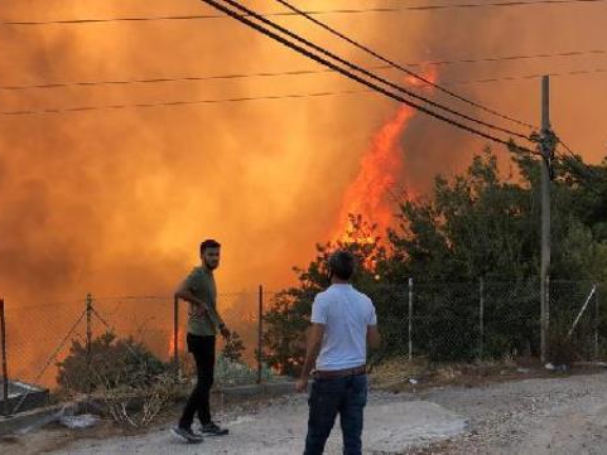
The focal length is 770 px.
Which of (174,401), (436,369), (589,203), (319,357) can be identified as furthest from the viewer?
(589,203)

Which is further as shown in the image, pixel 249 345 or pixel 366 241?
pixel 366 241

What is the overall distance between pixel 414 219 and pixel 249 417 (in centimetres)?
723

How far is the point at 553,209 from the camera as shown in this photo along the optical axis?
15.4 m

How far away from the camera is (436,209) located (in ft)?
50.3

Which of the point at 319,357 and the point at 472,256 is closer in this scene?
the point at 319,357

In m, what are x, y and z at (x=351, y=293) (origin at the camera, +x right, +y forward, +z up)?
(0.33, 5.25, -0.45)

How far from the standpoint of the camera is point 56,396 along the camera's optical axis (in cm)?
970

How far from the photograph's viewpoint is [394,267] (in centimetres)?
1585

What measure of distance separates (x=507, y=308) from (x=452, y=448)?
7.20 metres

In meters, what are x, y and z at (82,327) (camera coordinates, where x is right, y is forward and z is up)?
(-2.77, 9.77, -1.25)

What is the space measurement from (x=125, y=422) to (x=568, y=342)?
335 inches

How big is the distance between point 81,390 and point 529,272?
8915mm

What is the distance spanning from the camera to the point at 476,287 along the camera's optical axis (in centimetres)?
1423

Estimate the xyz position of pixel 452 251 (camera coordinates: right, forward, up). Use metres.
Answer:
(2.93, 15.06, -0.47)

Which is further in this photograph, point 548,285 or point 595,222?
point 595,222

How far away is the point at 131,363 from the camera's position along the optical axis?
10258mm

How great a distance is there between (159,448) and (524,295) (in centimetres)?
878

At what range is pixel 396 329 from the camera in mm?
14186

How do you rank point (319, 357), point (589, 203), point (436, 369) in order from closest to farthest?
point (319, 357) < point (436, 369) < point (589, 203)

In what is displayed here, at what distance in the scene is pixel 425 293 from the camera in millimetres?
14387

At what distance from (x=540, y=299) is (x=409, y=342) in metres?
2.84

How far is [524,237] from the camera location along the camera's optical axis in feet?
49.4
